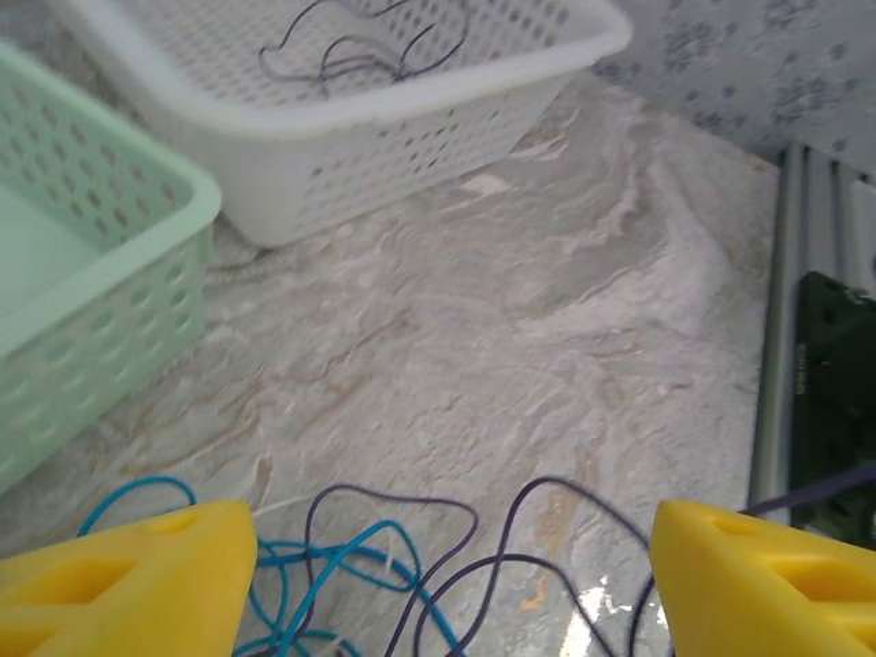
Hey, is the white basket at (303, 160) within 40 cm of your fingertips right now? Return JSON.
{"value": true}

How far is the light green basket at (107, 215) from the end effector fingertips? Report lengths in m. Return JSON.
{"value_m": 0.210}

